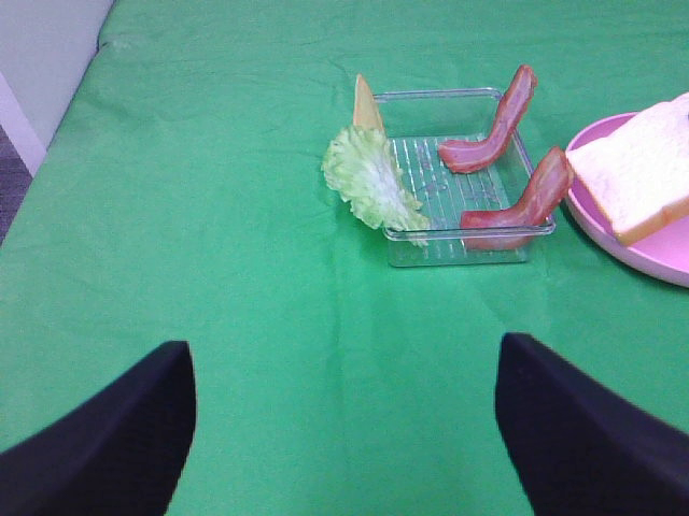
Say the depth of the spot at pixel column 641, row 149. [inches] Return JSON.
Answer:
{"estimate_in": 18}
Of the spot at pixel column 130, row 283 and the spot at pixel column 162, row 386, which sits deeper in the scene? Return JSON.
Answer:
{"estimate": "spot at pixel column 130, row 283"}
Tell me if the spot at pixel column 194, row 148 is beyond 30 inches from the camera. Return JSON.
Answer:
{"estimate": false}
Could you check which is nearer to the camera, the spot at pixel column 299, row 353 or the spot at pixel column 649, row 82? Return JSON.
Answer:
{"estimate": "spot at pixel column 299, row 353"}
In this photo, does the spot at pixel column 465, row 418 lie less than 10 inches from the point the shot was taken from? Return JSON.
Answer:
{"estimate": false}
